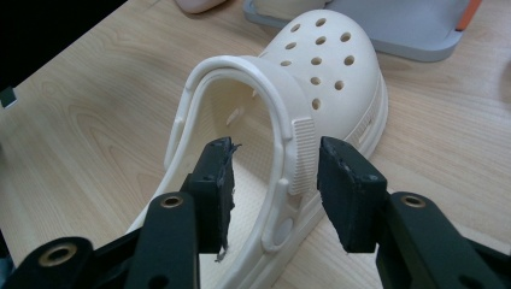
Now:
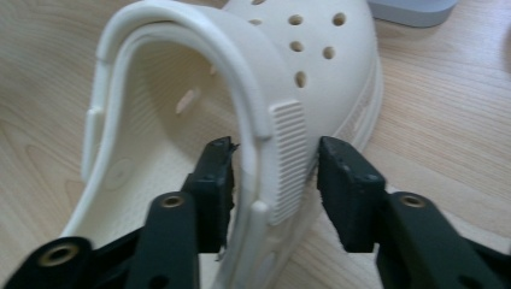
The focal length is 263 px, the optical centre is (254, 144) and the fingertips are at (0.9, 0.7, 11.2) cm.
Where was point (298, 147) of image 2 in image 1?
[310, 150]
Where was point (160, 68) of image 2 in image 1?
[219, 92]
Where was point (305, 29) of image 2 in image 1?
[323, 68]
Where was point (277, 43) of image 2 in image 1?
[301, 79]
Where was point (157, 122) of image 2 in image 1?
[213, 130]
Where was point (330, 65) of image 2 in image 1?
[340, 94]
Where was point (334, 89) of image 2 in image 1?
[341, 111]
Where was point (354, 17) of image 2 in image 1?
[361, 59]
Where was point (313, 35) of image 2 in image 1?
[329, 72]
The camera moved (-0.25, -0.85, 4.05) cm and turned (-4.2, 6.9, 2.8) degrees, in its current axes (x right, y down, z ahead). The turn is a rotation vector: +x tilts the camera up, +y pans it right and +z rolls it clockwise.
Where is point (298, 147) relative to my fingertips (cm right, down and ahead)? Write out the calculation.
Same point in image 1: (310, 150)
Lens distortion: small
Corrected for the turn = (310, 150) rotated by (4.2, -6.9, -2.8) degrees = (277, 129)
Parallax in x = 277 - 298 = -21 px
Pixels from centre = 277 - 254 = 23 px
Depth = (focal length * move right - pixels from centre * move ahead) / parallax = (263 * (-0.25) - 23 * 4.05) / (-21) = (-65.75 - 93.15) / (-21) = -158.9 / (-21) = 7.6 cm
Right of the camera = (x - centre x) * depth / focal length = (298 - 254) * 7.6 / 263 = 1.3 cm
Down from the camera = (y - centre y) * depth / focal length = (147 - 144) * 7.6 / 263 = 0.1 cm
From the fingertips = (right, down, depth) - fingertips = (1.3, 0.1, 7.6) - (0.9, 0.7, 11.2) = (0.4, -0.6, -3.6) cm
If I closed now, would that point be between the fingertips? maybe
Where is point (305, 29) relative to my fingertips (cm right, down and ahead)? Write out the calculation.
Same point in image 1: (323, 68)
Lens distortion: small
Corrected for the turn = (323, 68) rotated by (4.2, -6.9, -2.8) degrees = (287, 46)
Parallax in x = 287 - 305 = -18 px
Pixels from centre = 287 - 254 = 33 px
Depth = (focal length * move right - pixels from centre * move ahead) / parallax = (263 * (-0.25) - 33 * 4.05) / (-18) = (-65.75 - 133.65) / (-18) = -199.4 / (-18) = 11.1 cm
Right of the camera = (x - centre x) * depth / focal length = (305 - 254) * 11.1 / 263 = 2.2 cm
Down from the camera = (y - centre y) * depth / focal length = (29 - 144) * 11.1 / 263 = -4.9 cm
From the fingertips = (right, down, depth) - fingertips = (2.2, -4.9, 11.1) - (0.9, 0.7, 11.2) = (1.3, -5.6, -0.1) cm
If I closed now, would that point be between the fingertips? no
